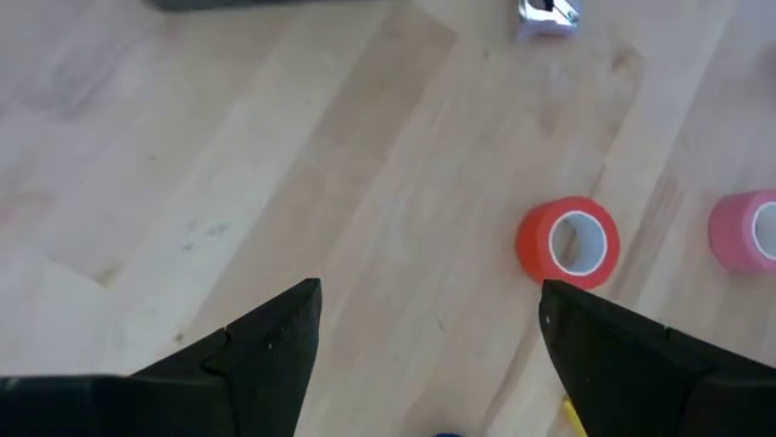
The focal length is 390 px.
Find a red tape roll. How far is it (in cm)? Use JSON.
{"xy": [588, 271], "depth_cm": 24.9}
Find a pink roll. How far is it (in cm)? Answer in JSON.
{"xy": [742, 222], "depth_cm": 28.3}
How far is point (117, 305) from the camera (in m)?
0.21
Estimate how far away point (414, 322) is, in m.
0.25
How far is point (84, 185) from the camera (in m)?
0.21
